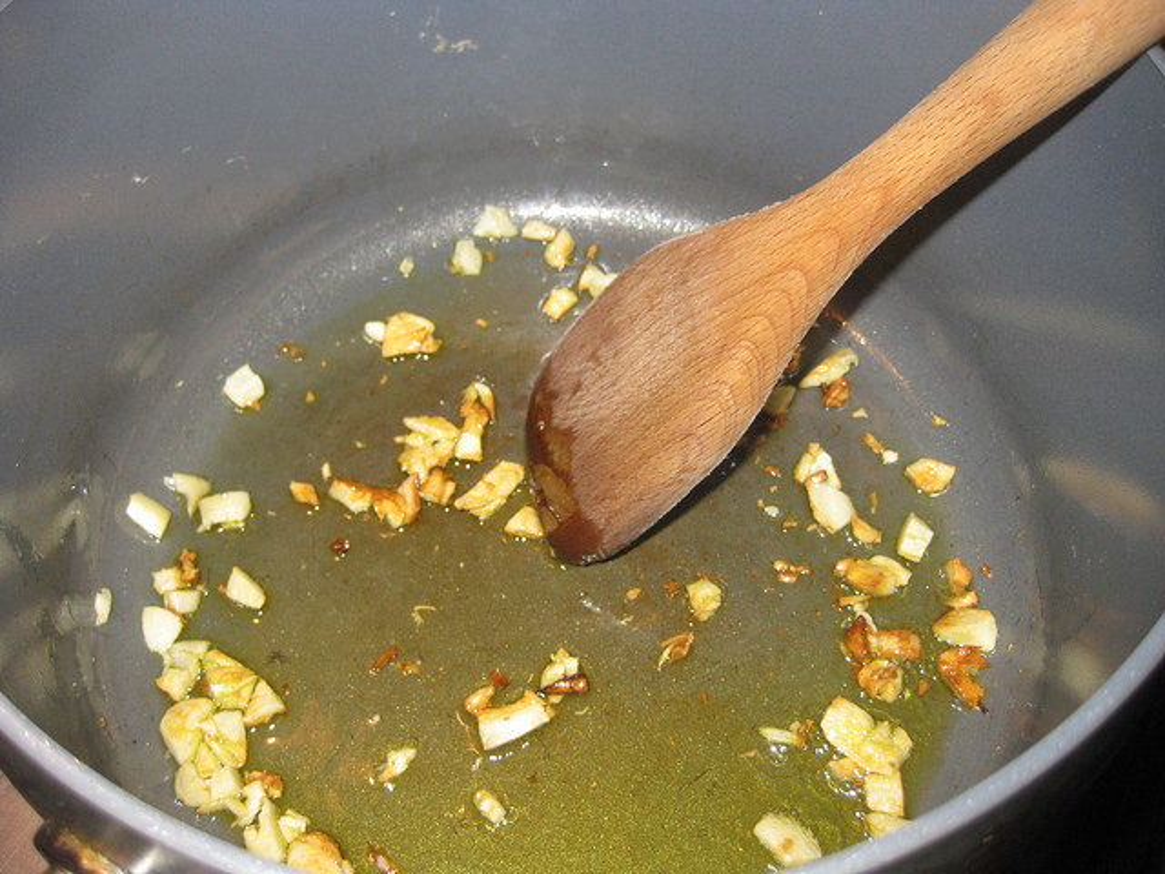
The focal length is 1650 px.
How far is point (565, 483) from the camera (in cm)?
26.7
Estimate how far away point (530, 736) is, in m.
0.252
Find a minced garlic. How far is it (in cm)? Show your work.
Location: (492, 490)
Opposite edges: (466, 510), (521, 465)
Span in pixels = sqrt((521 - 466)**2 + (510 - 465)**2) = 71 px
Actual span ~ 1.2 cm
Depth = focal length * actual span / span in pixels = 1650 * 1.2 / 71 = 27.9 cm
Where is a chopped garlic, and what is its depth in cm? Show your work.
Location: (865, 738)
Opposite edges: (825, 712), (905, 760)
Span in pixels = sqrt((905 - 825)**2 + (760 - 712)**2) = 93 px
Actual span ~ 1.4 cm
Depth = focal length * actual span / span in pixels = 1650 * 1.4 / 93 = 24.8 cm
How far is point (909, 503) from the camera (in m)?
0.279
